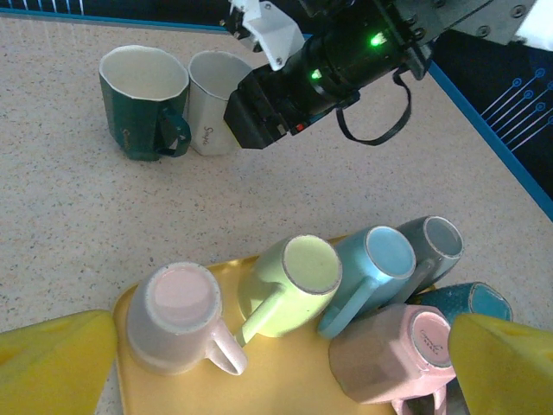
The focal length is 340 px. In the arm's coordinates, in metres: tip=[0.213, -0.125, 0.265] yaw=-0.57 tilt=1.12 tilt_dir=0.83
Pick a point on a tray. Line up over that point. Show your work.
Tray: at (177, 392)
Where the gripper would land: (182, 406)
Offset right in the image ~ -0.006 m
Offset up in the image ~ 0.009 m
Image right, in the arm's axes = (cos(yaw), sin(yaw)) = (cos(-0.57), sin(-0.57)) = (0.842, -0.540)
Image up, in the arm's axes = (-sin(yaw), cos(yaw)) = (0.540, 0.842)
Move = offset right * image right + offset up * image up = -0.006 * (0.842, -0.540) + 0.009 * (0.540, 0.842) = (0.000, 0.011) m
New position = tip + move = (0.213, -0.125) + (0.000, 0.011) = (0.213, -0.114) m
Distance to move = sqrt(0.000**2 + 0.011**2) = 0.011 m
Lined up before moving (within 0.02 m)? 0.011 < 0.02, so yes
